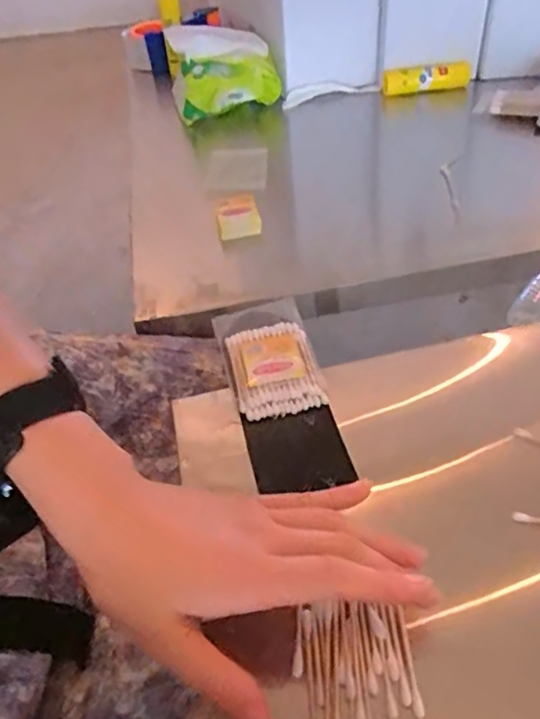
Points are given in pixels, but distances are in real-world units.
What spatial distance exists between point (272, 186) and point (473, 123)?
280mm

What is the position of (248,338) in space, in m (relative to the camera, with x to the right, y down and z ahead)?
(-0.016, -0.016, 0.443)

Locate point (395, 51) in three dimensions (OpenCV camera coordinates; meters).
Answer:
(0.212, -0.521, 1.005)

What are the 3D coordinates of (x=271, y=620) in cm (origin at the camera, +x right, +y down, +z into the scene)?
(0.1, 14.5, 33.0)

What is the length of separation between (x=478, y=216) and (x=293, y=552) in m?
0.705

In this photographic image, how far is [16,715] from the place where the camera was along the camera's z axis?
1.022 ft

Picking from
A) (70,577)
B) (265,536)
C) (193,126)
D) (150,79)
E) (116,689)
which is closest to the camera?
(265,536)

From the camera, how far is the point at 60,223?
1.598 metres

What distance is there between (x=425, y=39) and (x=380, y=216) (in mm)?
287

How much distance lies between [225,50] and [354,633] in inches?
28.47

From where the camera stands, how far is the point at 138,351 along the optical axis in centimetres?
47.0

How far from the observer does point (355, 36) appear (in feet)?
2.678

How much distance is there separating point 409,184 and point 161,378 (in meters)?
0.597

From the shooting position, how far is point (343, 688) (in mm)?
279

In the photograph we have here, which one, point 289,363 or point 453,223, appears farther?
point 453,223

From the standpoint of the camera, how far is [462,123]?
2.554 ft

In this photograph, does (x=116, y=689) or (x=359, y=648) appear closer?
(x=359, y=648)

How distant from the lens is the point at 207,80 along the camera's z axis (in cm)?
74.2

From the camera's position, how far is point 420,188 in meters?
0.888

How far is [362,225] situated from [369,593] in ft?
2.668

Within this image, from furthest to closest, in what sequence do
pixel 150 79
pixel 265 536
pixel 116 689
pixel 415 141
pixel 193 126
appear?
pixel 150 79
pixel 415 141
pixel 193 126
pixel 116 689
pixel 265 536

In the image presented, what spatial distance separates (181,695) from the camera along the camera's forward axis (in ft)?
1.085
